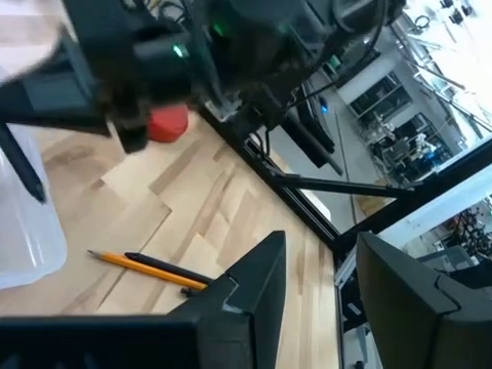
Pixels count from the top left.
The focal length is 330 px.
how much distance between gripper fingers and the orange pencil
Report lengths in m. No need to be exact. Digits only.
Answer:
0.29
